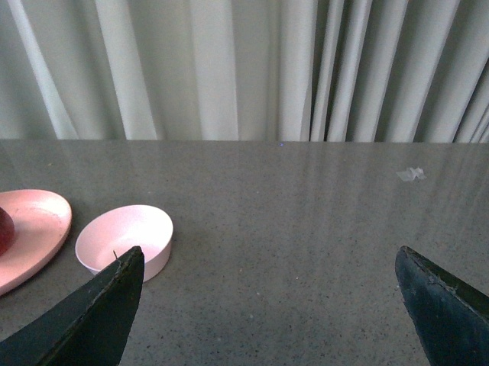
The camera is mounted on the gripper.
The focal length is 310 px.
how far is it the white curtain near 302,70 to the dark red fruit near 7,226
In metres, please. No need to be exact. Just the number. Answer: 0.57
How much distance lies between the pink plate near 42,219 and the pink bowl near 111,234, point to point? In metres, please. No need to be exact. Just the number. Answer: 0.15
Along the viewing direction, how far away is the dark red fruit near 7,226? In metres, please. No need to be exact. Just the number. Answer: 0.42
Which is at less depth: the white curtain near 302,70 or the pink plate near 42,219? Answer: pink plate
